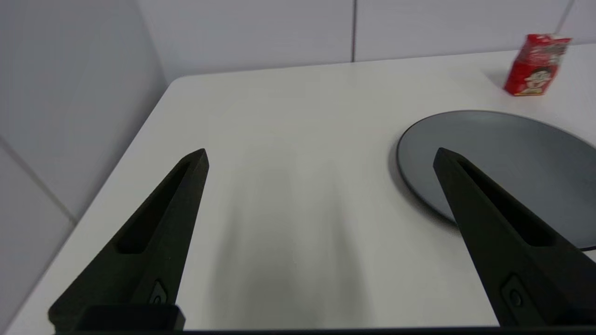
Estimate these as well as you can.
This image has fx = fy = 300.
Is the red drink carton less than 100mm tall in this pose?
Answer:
yep
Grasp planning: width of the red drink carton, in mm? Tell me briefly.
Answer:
Looks like 61mm.
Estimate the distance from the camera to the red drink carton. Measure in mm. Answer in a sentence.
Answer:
The camera is 439mm from the red drink carton.
